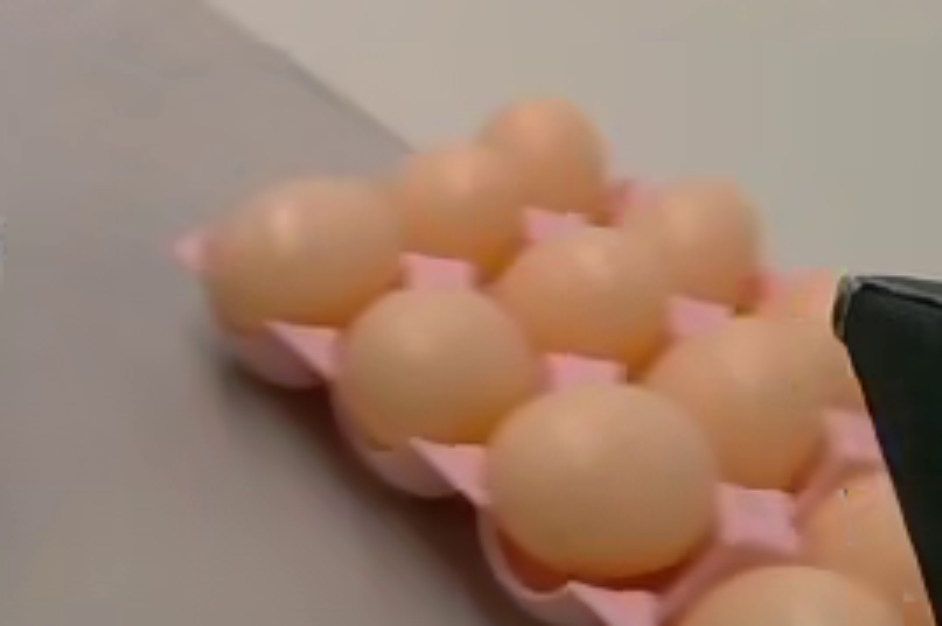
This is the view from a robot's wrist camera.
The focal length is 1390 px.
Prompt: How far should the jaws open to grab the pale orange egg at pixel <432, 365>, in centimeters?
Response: 4.4 cm.

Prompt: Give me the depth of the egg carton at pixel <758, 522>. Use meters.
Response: 0.279 m.

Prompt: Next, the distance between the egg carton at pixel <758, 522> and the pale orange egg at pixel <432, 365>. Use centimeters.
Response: 7.3 cm.

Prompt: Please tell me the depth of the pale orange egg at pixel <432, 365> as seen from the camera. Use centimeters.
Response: 29.2 cm.

